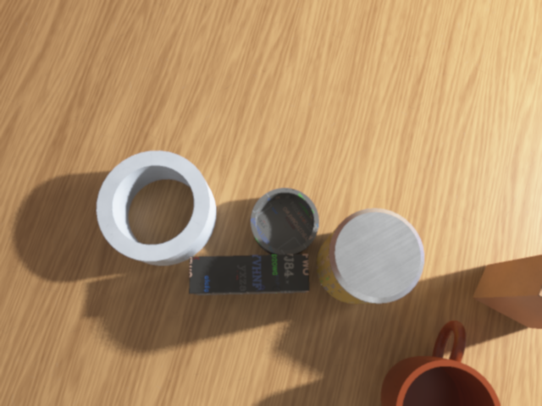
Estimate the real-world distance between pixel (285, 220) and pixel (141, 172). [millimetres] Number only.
150
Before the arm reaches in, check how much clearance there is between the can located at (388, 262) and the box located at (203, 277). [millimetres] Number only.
12
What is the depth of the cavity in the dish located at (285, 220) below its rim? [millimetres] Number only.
24
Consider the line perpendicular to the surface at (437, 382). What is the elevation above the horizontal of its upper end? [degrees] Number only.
90
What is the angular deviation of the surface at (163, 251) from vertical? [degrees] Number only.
90
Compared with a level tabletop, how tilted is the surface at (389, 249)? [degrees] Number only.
0
